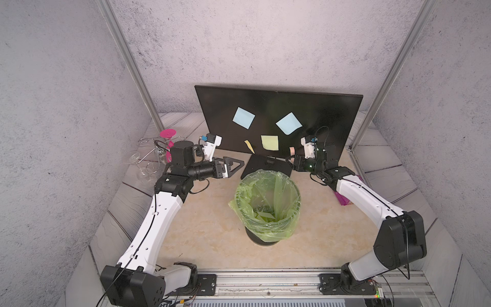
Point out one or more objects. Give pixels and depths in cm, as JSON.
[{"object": "small yellow folded sticky note", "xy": [247, 143], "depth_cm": 92.0}, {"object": "black mesh trash bin", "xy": [262, 243], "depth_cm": 85.0}, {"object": "clear wine glass", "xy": [151, 167], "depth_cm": 77.9}, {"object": "black monitor stand base", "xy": [257, 162], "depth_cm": 114.1}, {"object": "green plastic bin liner", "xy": [268, 203], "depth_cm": 87.5}]
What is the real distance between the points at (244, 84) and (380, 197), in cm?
75.9
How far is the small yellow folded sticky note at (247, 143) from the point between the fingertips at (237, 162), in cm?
25.0
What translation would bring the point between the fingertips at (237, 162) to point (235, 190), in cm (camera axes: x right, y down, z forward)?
-1.2, 10.5, 3.2
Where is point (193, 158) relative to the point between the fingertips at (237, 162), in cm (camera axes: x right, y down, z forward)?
-12.6, -1.5, -11.3
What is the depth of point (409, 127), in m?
0.836
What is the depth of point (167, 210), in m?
0.465
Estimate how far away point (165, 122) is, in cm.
113.2
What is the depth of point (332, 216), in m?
0.940
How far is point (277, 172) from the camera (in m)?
0.772
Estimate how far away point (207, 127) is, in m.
0.919
